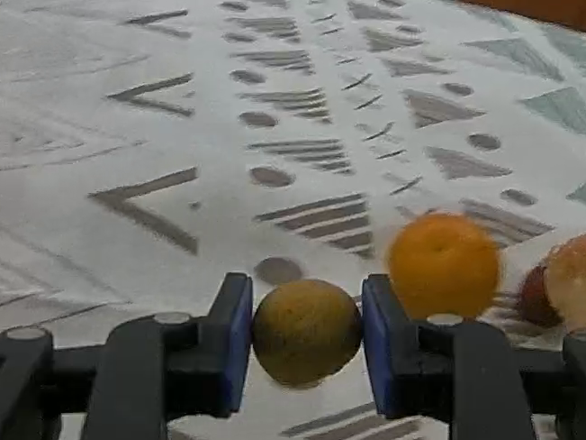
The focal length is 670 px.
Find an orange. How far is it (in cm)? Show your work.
Pixel: (445, 263)
Edges: (388, 264), (499, 266)
Span in pixels = √((499 − 388)² + (266 − 264)²) = 111 px
Physical span ≈ 4.0 cm
Distance from the camera = focal length × physical span ÷ span in pixels = 670 × 4.0 ÷ 111 = 24.1 cm
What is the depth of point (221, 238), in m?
0.249
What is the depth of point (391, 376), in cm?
10.0
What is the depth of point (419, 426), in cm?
19.9
